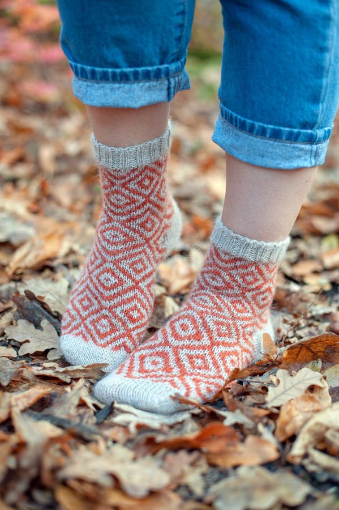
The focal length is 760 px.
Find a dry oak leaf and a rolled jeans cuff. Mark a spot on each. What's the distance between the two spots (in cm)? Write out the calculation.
Dry oak leaf: at (119, 468), depth ≈ 66.6 cm
Rolled jeans cuff: at (129, 85), depth ≈ 75.8 cm
Offset across the image ≈ 35.8 cm
Depth offset = 75.8 - 66.6 = 9.2 cm
Total distance = √(offset across the image² + depth offset²) = √(35.8² + 9.2²) = 37.0 cm
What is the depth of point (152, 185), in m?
0.884
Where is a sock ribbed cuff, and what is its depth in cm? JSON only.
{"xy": [132, 153], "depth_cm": 82.9}
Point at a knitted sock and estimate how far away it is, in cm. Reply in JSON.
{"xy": [121, 255], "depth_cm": 89.5}
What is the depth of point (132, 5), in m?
0.725
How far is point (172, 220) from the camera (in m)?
0.989
